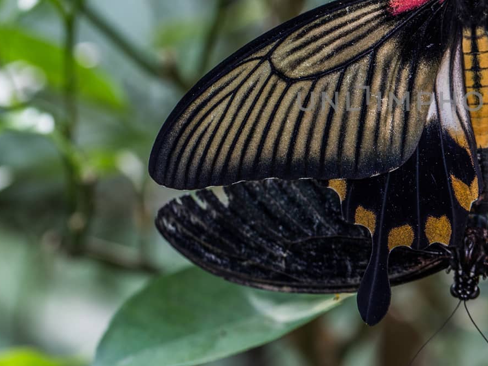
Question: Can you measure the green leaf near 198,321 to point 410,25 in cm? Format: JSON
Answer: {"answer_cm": 7.0}

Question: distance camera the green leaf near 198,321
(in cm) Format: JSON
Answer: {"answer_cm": 23.3}

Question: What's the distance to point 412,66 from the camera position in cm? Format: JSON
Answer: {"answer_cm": 22.1}

